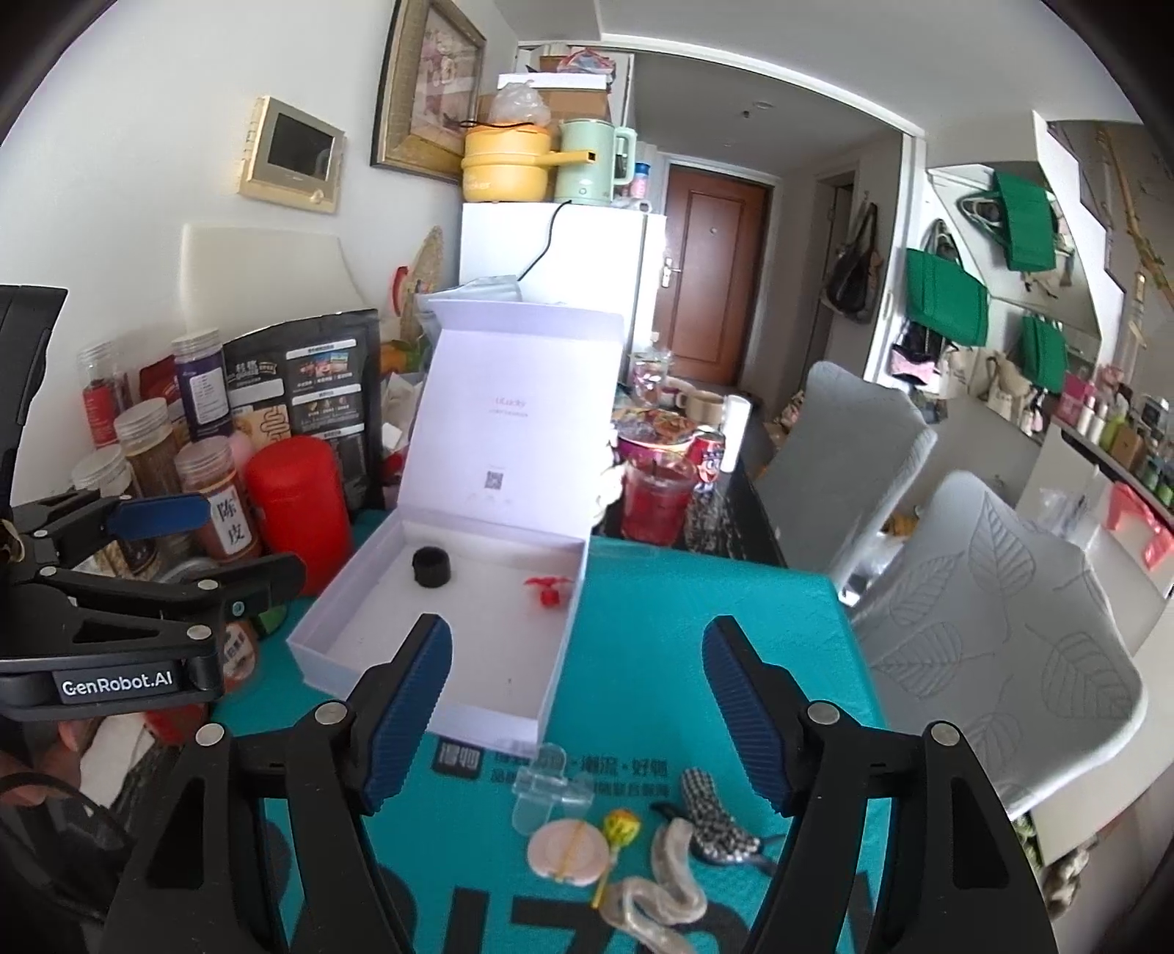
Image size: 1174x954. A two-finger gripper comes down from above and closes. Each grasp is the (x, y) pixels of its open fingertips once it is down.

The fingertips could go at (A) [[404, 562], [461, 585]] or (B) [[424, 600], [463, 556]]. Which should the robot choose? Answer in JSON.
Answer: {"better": "A", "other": "blocked"}

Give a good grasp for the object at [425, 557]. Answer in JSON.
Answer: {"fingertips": [[406, 576], [459, 569]]}

